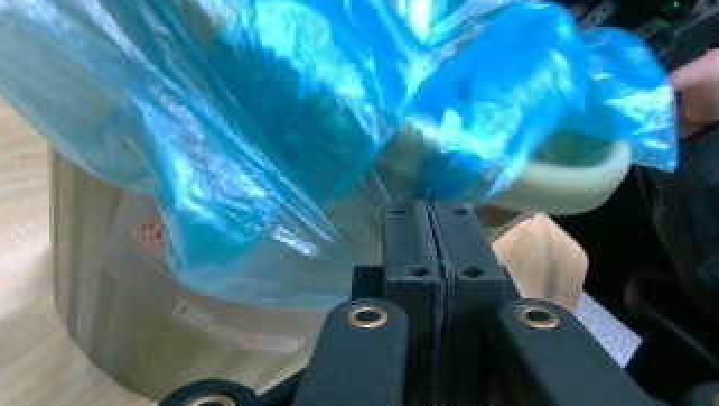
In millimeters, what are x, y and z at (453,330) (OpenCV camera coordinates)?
(16, 21, 79)

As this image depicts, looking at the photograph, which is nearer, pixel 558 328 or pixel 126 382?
pixel 558 328

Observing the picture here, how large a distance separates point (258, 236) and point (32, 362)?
163 millimetres

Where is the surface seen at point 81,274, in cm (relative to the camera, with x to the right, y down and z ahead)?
(-10.6, 2.7, 18.8)

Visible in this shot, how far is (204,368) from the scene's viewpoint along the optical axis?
19.8 cm

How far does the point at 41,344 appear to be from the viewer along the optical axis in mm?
219

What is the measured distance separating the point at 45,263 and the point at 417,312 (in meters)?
0.234

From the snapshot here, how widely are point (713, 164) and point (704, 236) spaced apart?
64 millimetres

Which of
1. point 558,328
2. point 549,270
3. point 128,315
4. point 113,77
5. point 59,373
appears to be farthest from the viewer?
point 549,270

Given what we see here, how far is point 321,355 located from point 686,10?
0.272m

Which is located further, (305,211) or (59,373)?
(59,373)

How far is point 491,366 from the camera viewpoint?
7.7 cm

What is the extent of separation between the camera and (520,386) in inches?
2.47

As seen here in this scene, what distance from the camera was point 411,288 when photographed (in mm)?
78

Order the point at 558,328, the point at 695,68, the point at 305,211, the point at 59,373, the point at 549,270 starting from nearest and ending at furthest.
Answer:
the point at 558,328 → the point at 305,211 → the point at 59,373 → the point at 695,68 → the point at 549,270

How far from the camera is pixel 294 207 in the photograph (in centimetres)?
12.1

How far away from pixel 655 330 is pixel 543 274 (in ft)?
0.350

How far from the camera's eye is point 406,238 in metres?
0.092

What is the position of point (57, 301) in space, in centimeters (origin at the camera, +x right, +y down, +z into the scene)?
(-13.9, 4.5, 22.6)

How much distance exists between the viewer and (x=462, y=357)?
8.0cm

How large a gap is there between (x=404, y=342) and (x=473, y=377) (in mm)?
22

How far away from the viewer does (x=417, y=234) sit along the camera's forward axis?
0.094 m

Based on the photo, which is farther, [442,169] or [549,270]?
[549,270]
